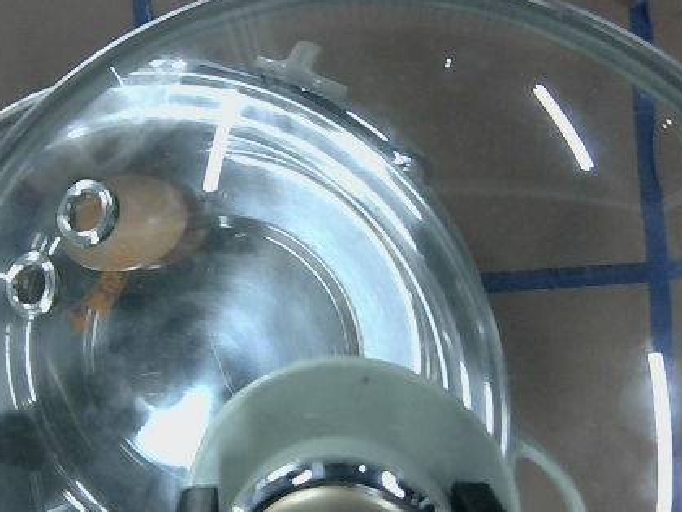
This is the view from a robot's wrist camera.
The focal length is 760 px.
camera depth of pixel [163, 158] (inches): 8.7
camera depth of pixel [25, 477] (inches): 8.4
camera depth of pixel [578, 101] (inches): 14.6
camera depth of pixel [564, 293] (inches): 14.9
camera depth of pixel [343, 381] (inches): 6.3
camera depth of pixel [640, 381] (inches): 15.0
